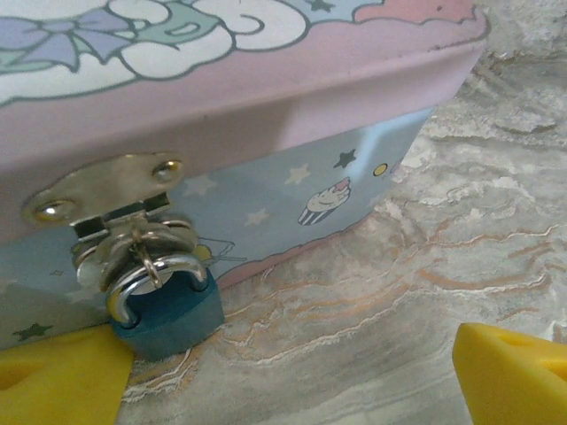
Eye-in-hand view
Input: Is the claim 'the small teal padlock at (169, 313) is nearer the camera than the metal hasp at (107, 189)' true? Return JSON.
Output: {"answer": "no"}
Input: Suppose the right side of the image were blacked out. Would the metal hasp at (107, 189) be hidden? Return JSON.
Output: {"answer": "no"}
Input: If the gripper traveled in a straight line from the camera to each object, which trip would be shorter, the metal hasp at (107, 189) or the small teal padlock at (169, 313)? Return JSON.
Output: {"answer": "the metal hasp"}
